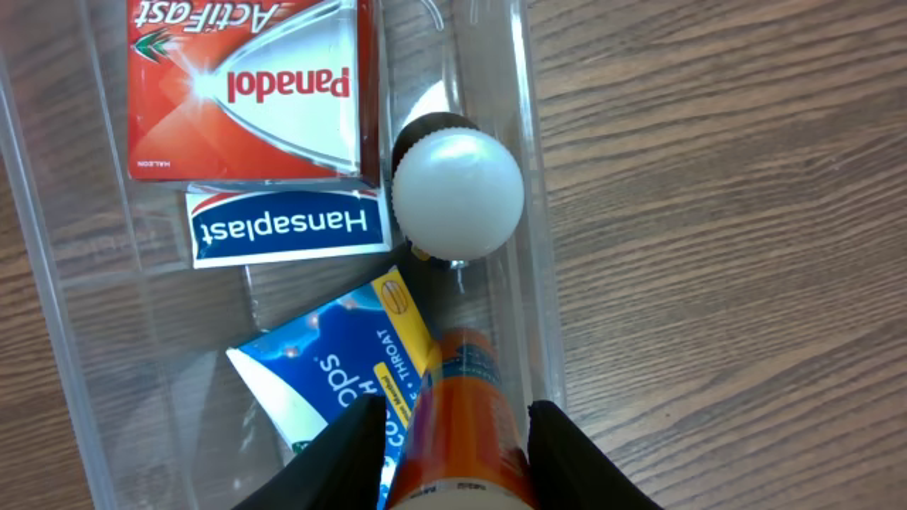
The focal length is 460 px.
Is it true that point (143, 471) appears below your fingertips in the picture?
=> yes
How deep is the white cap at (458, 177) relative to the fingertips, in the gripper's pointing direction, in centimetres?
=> ~2.6 cm
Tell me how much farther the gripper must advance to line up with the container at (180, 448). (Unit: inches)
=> ~3.7 in
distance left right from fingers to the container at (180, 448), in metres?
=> left by 0.138 m
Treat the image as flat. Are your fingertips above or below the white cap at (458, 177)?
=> below
